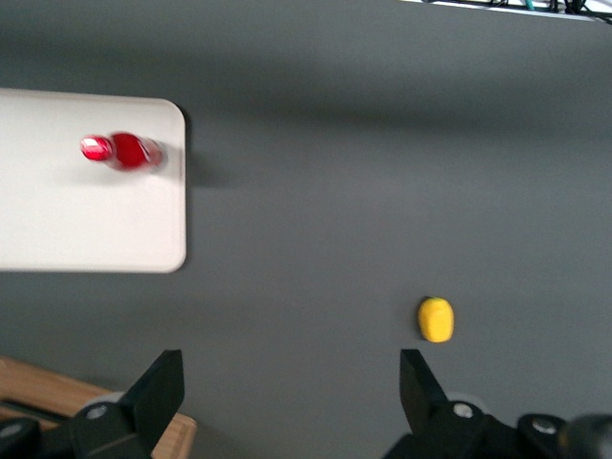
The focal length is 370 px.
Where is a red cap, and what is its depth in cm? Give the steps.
Pixel: (97, 147)
Endpoints: (97, 136), (97, 160)
Size in the image = 160 - 136 = 24 px
Physical size: about 2.5 cm
Depth = focal length * physical size / size in the image = 370 * 2.5 / 24 = 38.5 cm
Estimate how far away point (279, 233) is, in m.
0.61
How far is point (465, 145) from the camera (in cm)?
62.3
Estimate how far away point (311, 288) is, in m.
0.63
